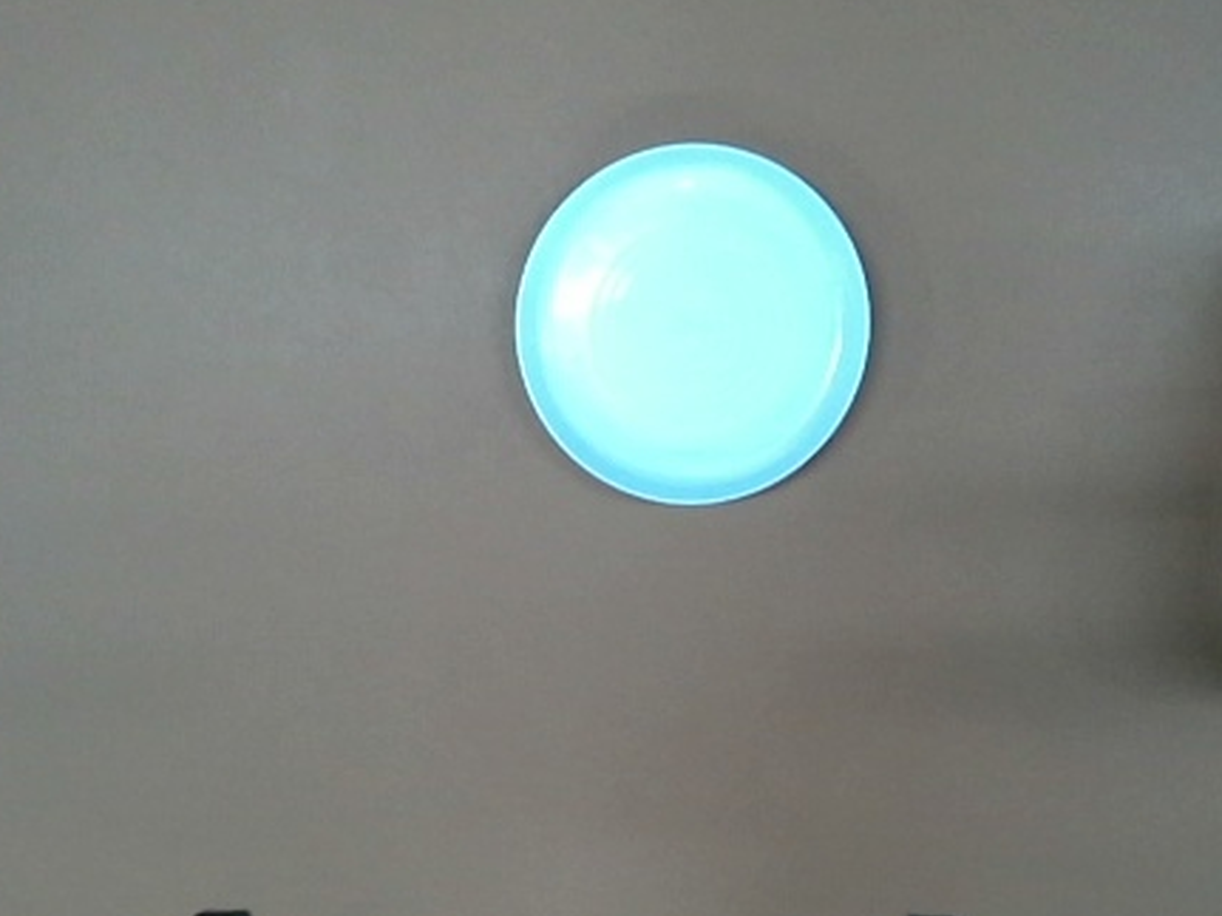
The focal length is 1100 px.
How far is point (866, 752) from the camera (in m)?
0.628
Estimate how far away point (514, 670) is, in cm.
63.6
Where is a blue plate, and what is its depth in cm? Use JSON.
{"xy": [690, 293], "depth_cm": 58.2}
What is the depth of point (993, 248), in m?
0.574
